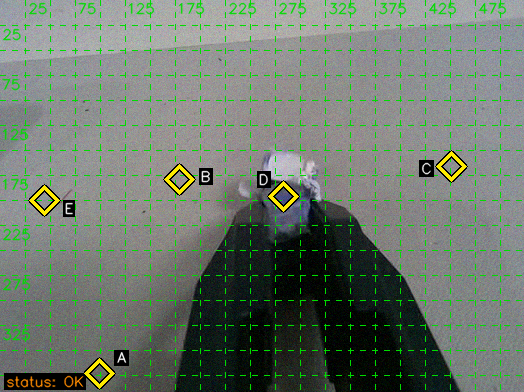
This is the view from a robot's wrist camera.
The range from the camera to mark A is 82 mm.
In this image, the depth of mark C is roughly 125 mm.
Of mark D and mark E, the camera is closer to mark D.
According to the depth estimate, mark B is 135 mm from the camera.
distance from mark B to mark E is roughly 56 mm
